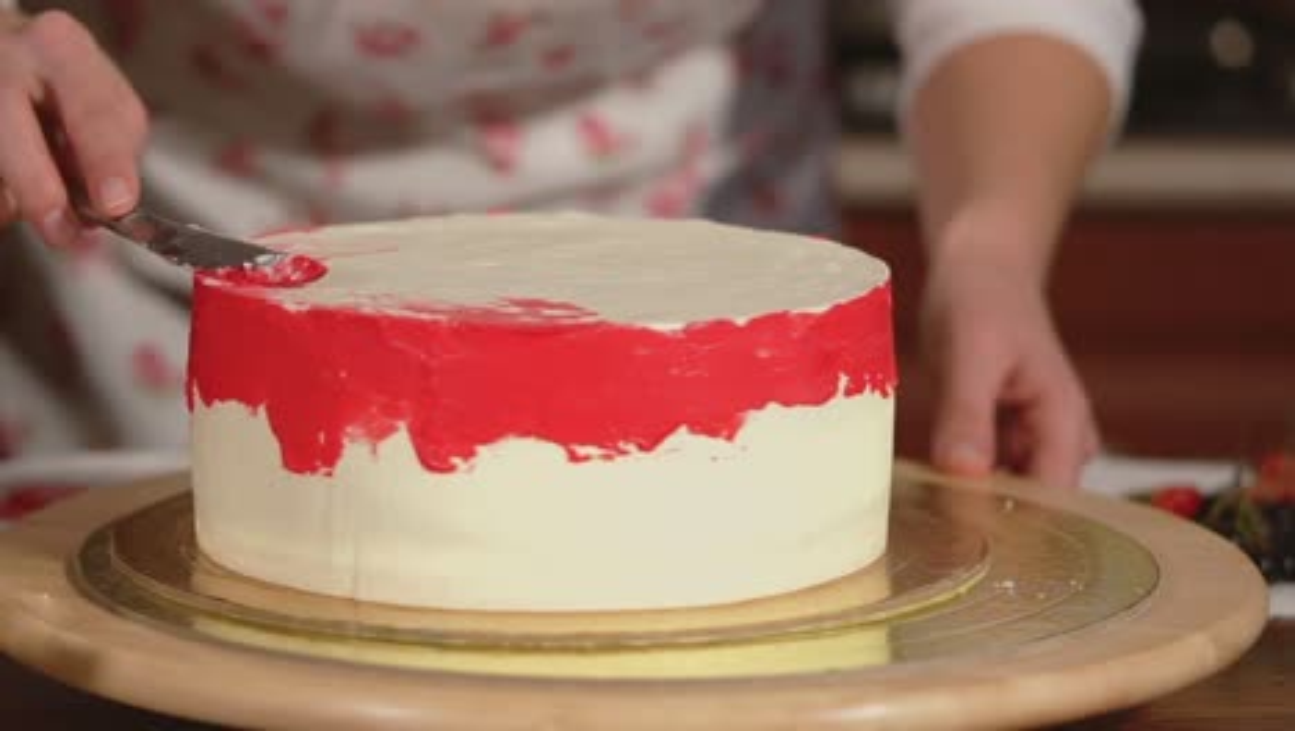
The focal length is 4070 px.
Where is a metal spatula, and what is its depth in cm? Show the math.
Pixel: (156, 225)
Opposite edges: (42, 125), (272, 264)
Size in the image = sqrt((272 - 42)^2 + (264 - 125)^2) = 269 px
Real size: about 8.7 cm
Distance = focal length * real size / size in the image = 4070 * 8.7 / 269 = 131.6 cm
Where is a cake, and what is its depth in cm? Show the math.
Pixel: (543, 413)
Opposite edges: (195, 419), (892, 408)
Size in the image = sqrt((892 - 195)^2 + (419 - 408)^2) = 697 px
Real size: about 21.8 cm
Distance = focal length * real size / size in the image = 4070 * 21.8 / 697 = 127.3 cm
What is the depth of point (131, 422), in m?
1.79
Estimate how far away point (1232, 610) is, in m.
1.28
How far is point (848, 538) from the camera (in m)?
1.32
